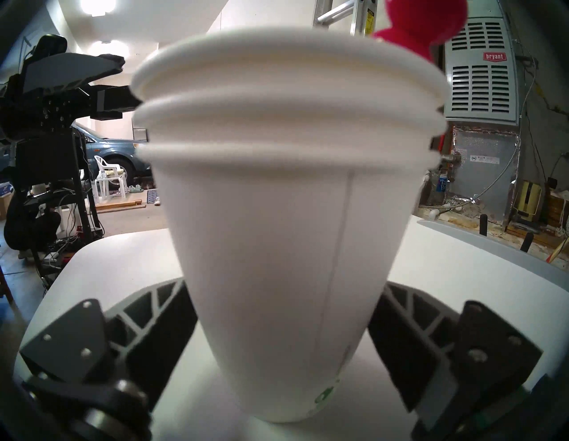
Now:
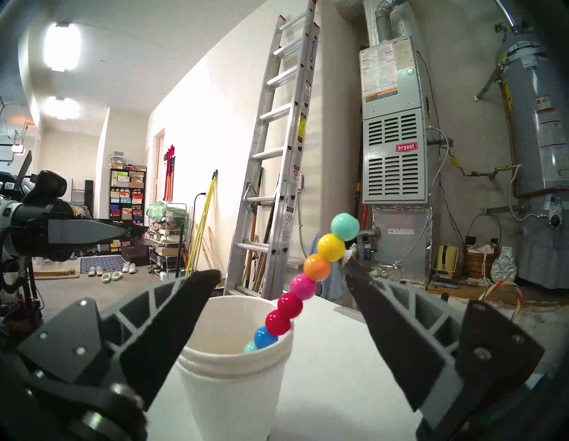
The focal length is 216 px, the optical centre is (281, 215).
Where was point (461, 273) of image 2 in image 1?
[539, 219]
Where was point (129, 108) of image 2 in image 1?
[177, 39]
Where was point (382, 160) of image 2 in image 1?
[469, 68]
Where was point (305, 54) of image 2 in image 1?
out of view
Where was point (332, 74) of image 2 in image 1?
out of view
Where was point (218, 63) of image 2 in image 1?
out of view
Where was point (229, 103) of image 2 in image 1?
[282, 13]
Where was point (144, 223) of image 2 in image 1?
hidden
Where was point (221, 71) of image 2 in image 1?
out of view
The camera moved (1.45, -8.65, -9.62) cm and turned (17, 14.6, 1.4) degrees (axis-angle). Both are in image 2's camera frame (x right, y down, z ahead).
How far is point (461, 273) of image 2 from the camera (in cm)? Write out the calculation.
Same point in image 1: (539, 219)
Lens distortion: too large to triangulate
Depth by eye ≈ 116.1 cm
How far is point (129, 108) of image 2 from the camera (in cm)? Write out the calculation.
Same point in image 1: (177, 39)
Lens distortion: too large to triangulate
Depth by eye ≈ 435.9 cm
